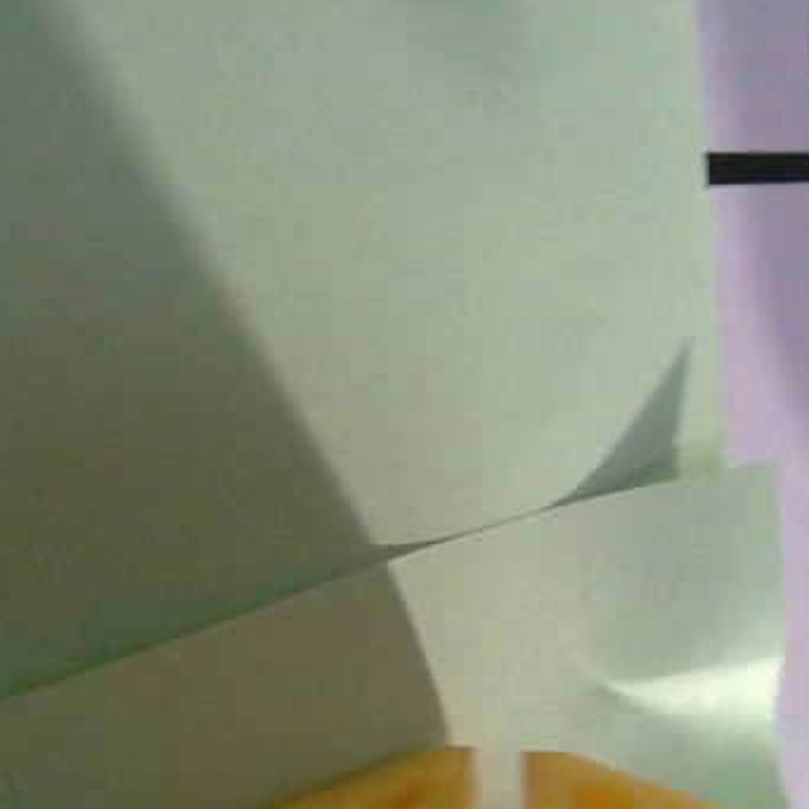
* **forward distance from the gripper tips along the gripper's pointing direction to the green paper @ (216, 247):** 0.8 cm
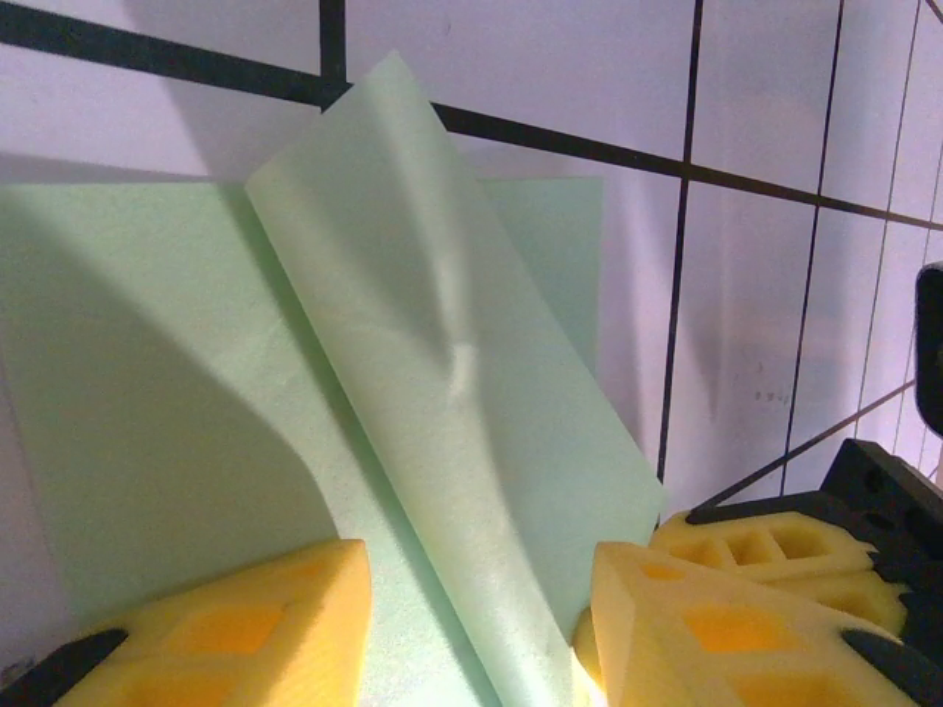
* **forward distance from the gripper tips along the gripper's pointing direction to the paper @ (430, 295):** 1.8 cm
